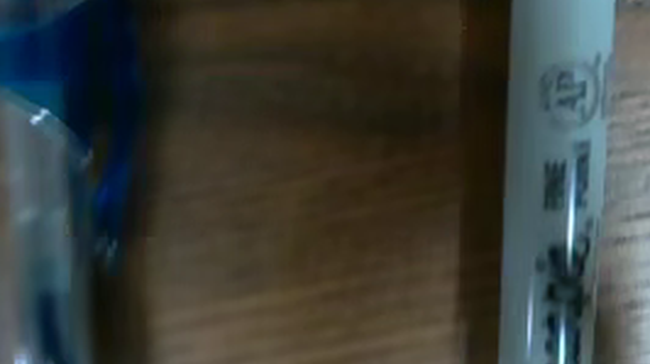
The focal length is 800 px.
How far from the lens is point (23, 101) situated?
0.092 meters

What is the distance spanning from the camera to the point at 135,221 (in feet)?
0.336

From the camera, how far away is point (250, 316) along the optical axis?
105 millimetres

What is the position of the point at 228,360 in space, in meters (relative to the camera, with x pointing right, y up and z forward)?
(-0.012, -0.024, 0.107)

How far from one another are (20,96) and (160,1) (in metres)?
0.018

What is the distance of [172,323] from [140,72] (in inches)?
1.29

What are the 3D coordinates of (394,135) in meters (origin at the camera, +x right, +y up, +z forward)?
(0.009, 0.006, 0.096)

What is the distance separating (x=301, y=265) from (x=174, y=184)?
18 millimetres

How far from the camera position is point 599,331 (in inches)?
3.97

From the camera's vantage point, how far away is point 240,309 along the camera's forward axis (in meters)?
0.105

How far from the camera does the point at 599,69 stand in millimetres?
85

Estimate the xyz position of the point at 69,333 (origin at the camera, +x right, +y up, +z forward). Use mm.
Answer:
(-31, -19, 103)

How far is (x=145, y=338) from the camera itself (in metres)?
0.108

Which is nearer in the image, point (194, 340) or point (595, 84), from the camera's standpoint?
point (595, 84)

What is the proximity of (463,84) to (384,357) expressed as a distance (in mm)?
38

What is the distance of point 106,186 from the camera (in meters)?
0.099

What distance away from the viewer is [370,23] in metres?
0.092

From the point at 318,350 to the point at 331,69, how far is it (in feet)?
0.122

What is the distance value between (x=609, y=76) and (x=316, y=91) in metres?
0.034
